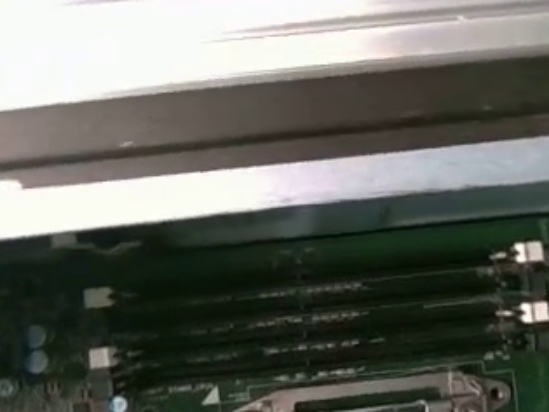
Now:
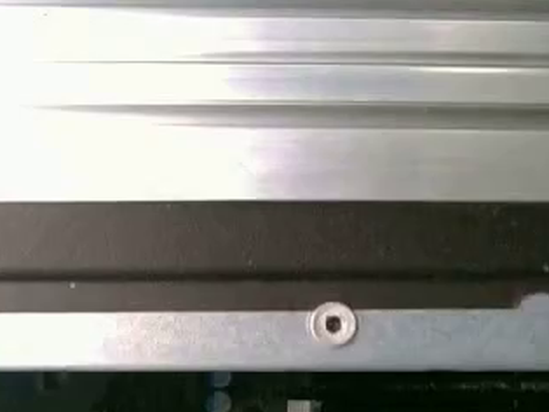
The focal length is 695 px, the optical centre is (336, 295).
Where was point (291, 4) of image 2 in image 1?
[86, 0]
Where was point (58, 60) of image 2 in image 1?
out of view
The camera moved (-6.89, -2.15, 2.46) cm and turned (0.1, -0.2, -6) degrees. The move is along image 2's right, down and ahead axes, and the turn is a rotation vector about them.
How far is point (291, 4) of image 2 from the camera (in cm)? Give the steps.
In image 1: (86, 0)
Lens distortion: small
With the camera's turn undone = (86, 0) rotated by (-0.1, 0.2, 6) degrees = (121, -23)
Parallax in x = 121 − 291 = -170 px
Pixels from centre = 121 − 336 = -215 px
Depth = (focal length × move right − pixels from centre × move ahead) / parallax = (695 × (-6.89) − (-215) × 2.46) / (-170) = (-4788.55 − (-528.9)) / (-170) = -4259.65 / (-170) = 25.1 cm
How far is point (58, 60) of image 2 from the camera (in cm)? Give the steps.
In image 1: out of view, so can't triangulate
Depth by eye ≈ 24.5 cm
